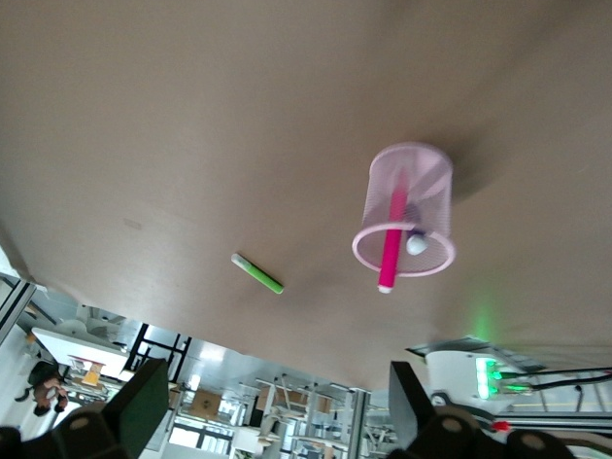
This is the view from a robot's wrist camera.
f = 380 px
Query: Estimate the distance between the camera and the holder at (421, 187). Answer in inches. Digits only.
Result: 12.7
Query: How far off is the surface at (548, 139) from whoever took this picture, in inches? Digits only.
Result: 12.2
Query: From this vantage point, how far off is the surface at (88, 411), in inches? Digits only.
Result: 4.5
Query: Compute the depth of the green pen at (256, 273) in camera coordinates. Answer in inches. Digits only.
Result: 24.9
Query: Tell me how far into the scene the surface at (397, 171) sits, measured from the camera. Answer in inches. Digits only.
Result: 13.2
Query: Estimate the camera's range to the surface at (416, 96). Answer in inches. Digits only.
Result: 12.0
